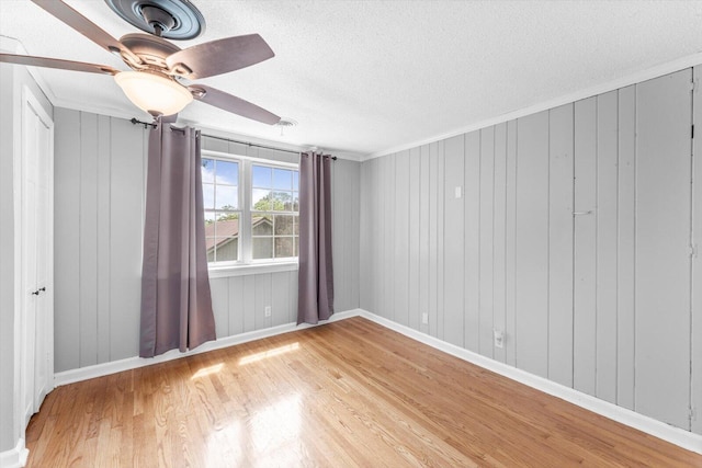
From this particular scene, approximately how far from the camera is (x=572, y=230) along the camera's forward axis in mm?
2338

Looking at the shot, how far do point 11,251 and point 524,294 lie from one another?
364cm

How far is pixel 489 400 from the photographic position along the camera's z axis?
2332 mm

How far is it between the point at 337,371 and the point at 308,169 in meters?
2.42

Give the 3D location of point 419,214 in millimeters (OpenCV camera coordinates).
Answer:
(840, -242, 3613)

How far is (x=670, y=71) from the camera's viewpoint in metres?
1.89

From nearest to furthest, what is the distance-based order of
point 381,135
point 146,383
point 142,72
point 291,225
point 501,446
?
point 142,72, point 501,446, point 146,383, point 381,135, point 291,225

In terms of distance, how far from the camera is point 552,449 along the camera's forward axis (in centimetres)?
182

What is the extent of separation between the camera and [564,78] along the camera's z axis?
6.76ft

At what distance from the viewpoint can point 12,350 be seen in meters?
1.68

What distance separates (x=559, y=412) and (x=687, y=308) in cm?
108

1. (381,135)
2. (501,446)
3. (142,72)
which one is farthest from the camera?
(381,135)

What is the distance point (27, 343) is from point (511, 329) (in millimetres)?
3733

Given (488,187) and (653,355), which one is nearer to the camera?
(653,355)

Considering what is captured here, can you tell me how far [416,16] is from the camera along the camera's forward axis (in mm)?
1446

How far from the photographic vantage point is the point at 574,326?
2.33 meters

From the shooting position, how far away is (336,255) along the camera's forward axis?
14.0 ft

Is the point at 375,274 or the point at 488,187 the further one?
the point at 375,274

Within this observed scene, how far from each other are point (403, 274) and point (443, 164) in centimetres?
145

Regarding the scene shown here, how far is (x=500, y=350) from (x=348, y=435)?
5.50 feet

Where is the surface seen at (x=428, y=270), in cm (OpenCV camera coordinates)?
(92, 43, 352)

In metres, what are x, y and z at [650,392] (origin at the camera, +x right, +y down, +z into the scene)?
(2.01, 1.06, 1.97)

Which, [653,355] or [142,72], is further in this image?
[653,355]
